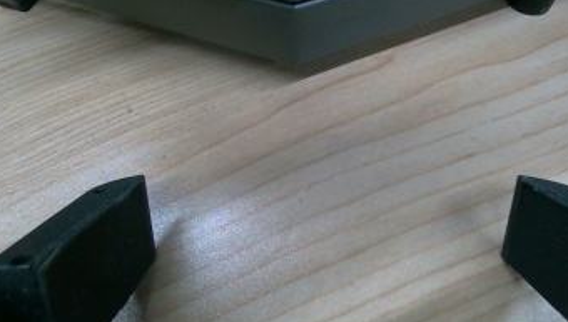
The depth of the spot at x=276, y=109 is 12 centimeters.
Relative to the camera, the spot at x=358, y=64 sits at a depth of 13 centimeters.
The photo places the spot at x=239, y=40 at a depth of 11 centimeters.
